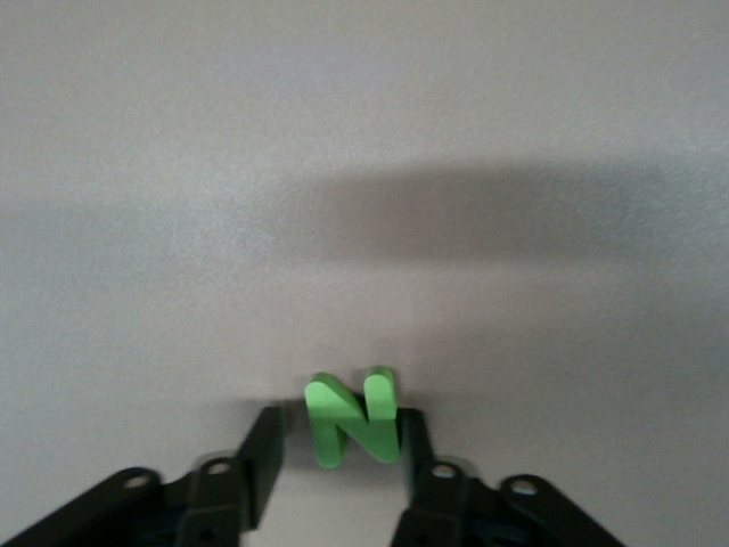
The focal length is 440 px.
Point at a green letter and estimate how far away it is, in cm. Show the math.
Pixel: (335, 410)
Opposite edges: (310, 422), (396, 413)
Span in pixels = sqrt((396 - 310)^2 + (422 - 413)^2) = 86 px
Real span ≈ 3.0 cm
Depth = focal length * real span / span in pixels = 440 * 3.0 / 86 = 15.3 cm
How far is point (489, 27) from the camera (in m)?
0.133
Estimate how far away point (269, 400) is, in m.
0.158
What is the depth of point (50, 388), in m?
0.166
